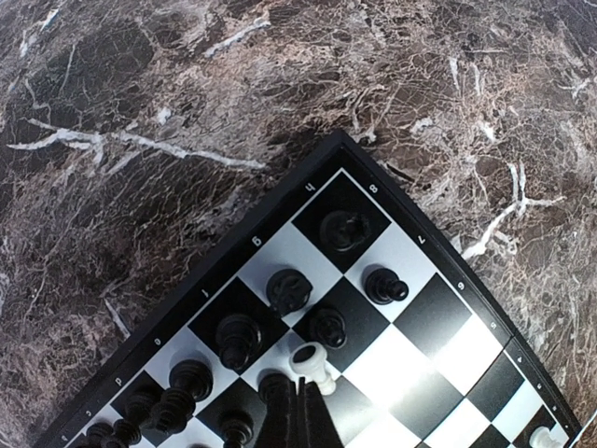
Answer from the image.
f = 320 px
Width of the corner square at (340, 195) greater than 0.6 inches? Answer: Yes.
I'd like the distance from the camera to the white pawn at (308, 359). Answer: About 4.7 inches.
